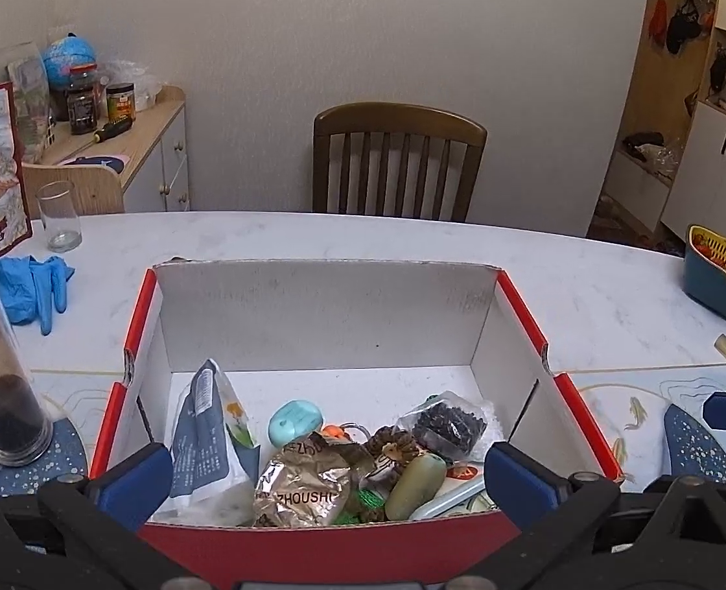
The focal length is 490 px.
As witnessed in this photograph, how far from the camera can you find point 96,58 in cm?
98.8

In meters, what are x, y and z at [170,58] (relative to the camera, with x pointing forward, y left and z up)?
(1.044, 0.467, 0.604)

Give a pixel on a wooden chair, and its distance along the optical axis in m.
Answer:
(400,165), 1.284 m

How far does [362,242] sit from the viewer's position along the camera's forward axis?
61.8 centimetres

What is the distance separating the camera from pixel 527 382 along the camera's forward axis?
1.110ft

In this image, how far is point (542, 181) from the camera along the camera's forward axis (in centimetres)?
141.5

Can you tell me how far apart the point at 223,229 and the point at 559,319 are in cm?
43.3

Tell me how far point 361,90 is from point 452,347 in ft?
3.135

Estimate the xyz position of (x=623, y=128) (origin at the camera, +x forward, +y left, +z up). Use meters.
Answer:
(2.836, -1.790, 1.156)

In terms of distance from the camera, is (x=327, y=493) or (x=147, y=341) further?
(x=147, y=341)

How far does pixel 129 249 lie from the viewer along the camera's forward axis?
55.5 cm

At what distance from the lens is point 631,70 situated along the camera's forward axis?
1.223 metres

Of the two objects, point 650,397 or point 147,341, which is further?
point 650,397

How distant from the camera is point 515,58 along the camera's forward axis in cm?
118.0

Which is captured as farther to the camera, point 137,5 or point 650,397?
point 137,5

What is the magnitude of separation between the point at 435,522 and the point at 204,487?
0.140 m

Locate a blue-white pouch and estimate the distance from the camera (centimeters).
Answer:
(205, 450), 27.4 centimeters

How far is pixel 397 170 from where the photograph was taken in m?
1.299

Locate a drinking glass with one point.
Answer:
(59, 217)

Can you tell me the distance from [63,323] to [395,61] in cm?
103.9

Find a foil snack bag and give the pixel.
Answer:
(306,480)
